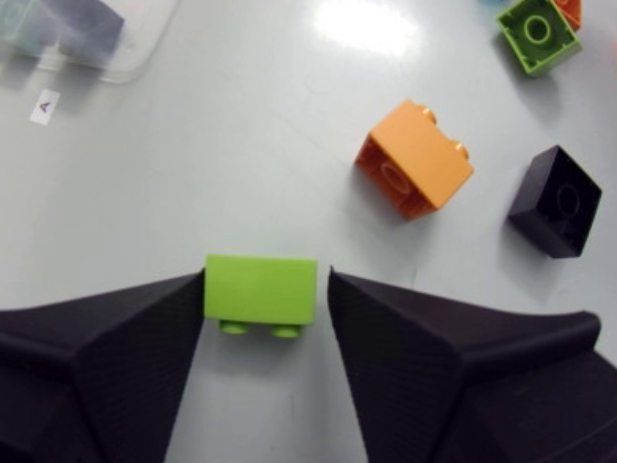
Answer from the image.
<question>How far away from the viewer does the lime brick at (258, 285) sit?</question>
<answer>9.1 cm.</answer>
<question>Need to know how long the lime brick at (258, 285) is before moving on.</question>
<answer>3.0 cm.</answer>
